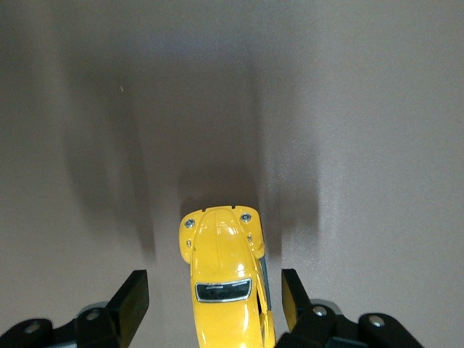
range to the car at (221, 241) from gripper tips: 0.039 m
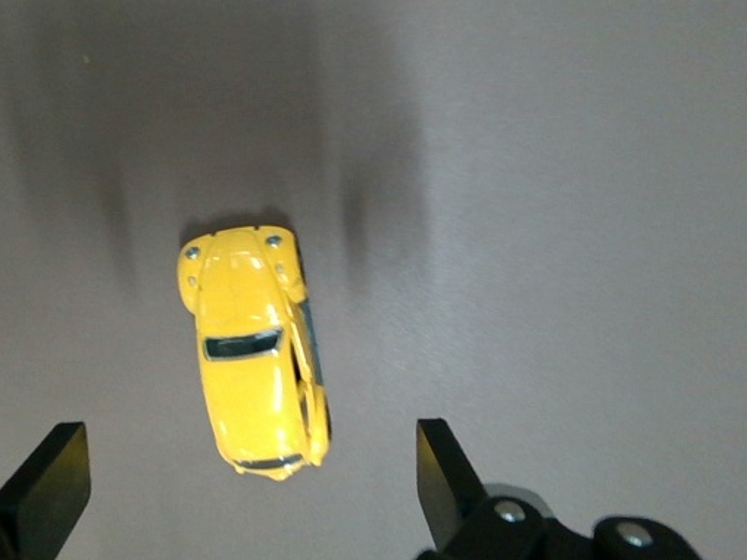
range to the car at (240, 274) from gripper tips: 0.053 m
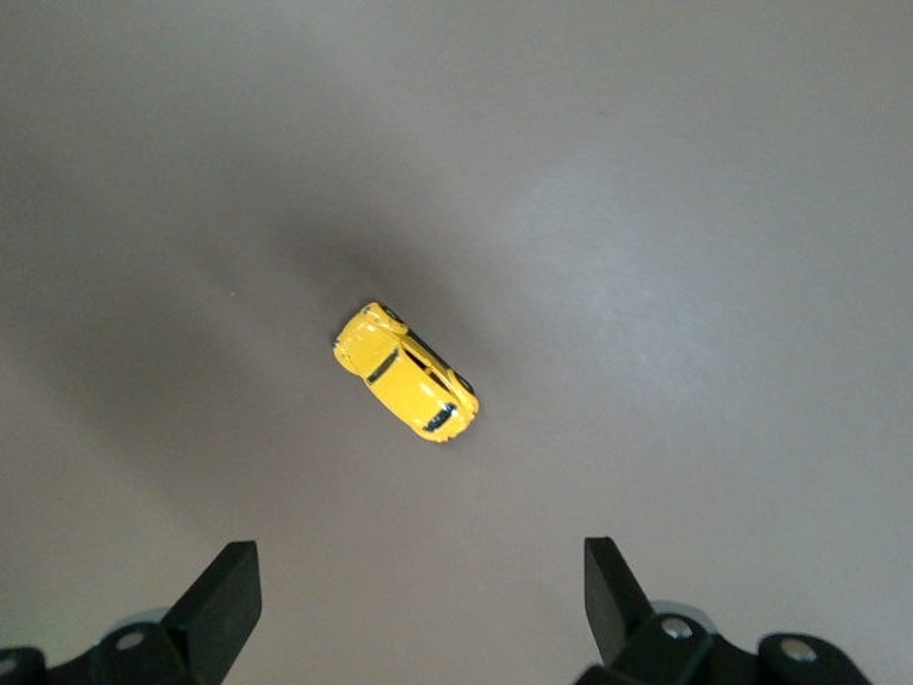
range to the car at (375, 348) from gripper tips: 0.194 m
